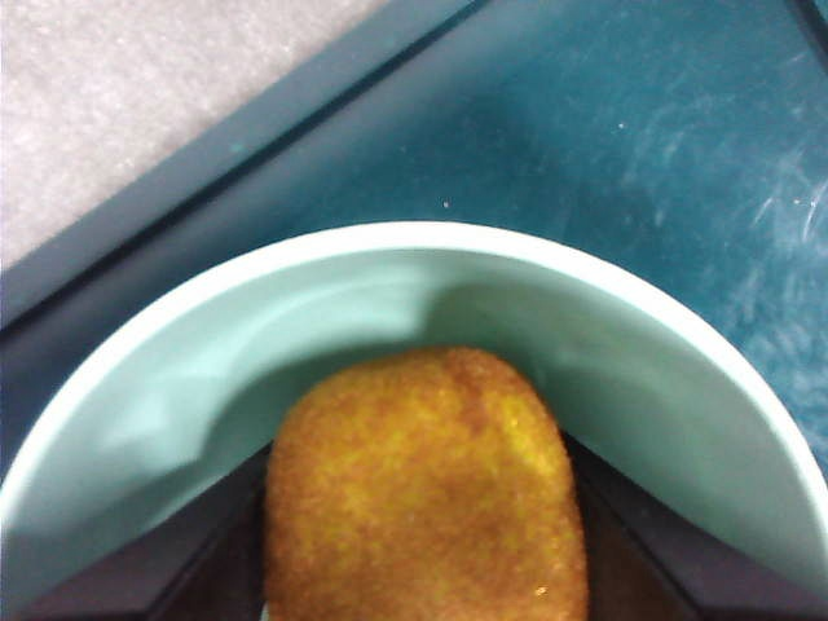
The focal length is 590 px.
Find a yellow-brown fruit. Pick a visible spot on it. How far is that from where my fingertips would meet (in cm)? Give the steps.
Where the fingertips would meet: pixel (428, 452), depth ~ 12.3 cm
Yellow-brown fruit: pixel (426, 492), depth ~ 9.3 cm
Ahead = object depth - fingertip depth = 9.3 - 12.3 = -3.0 cm
Right of the fingertips ~ -0.1 cm
Down from the fingertips ~ -0.1 cm
Total distance = sqrt(ahead**2 + right**2 + down**2) = sqrt((-3.0)**2 + (-0.1)**2 + (-0.1)**2) = 3.0 cm
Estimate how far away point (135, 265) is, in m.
0.137
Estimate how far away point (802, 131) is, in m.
0.135
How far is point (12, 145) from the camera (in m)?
0.138
